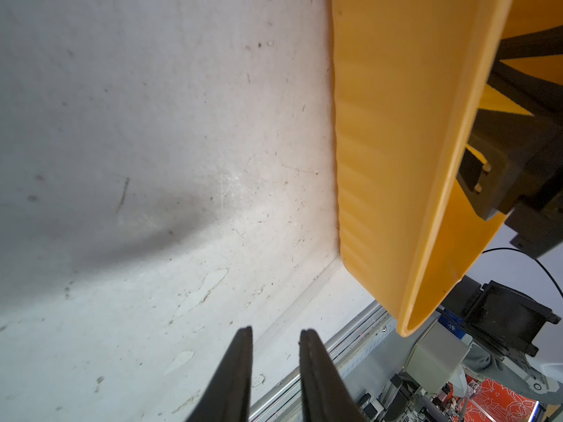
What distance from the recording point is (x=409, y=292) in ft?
0.405

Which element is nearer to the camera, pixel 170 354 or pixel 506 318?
pixel 170 354

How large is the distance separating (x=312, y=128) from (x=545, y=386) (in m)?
0.513

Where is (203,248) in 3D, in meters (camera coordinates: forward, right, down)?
(0.114, -0.038, 0.017)

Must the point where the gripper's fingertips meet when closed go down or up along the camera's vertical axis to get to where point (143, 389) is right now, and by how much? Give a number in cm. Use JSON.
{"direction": "down", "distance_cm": 4.4}

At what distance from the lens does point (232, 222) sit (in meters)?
0.118

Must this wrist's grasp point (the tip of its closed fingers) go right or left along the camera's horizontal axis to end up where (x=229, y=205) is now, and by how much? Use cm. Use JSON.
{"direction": "left", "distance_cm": 2.4}

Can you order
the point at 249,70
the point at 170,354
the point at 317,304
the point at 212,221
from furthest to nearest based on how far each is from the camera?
the point at 317,304 → the point at 170,354 → the point at 212,221 → the point at 249,70

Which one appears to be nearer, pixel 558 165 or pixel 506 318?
pixel 558 165

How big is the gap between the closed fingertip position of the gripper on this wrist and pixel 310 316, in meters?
0.130

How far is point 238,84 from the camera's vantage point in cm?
9.0

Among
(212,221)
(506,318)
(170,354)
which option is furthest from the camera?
(506,318)

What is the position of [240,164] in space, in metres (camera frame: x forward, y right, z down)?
(0.105, -0.019, -0.019)

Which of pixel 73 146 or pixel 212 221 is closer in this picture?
pixel 73 146

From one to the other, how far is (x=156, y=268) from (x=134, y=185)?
38 millimetres

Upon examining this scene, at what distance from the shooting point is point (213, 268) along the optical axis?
12.4 centimetres

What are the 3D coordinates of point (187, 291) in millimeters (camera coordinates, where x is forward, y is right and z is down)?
(120, -48, 38)

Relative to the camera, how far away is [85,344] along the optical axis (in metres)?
0.100

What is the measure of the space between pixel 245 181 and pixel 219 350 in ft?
0.366

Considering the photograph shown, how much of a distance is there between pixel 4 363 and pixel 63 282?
3.5 cm

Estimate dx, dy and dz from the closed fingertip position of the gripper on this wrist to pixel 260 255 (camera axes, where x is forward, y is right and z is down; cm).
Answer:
(4.4, -1.2, -2.5)

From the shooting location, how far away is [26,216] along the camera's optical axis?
0.070m

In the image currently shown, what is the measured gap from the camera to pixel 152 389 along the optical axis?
136 millimetres

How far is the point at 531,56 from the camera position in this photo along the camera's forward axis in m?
0.137

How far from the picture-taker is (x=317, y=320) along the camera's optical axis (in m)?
0.230

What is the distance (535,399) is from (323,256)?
48.8 cm

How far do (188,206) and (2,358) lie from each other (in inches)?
3.15
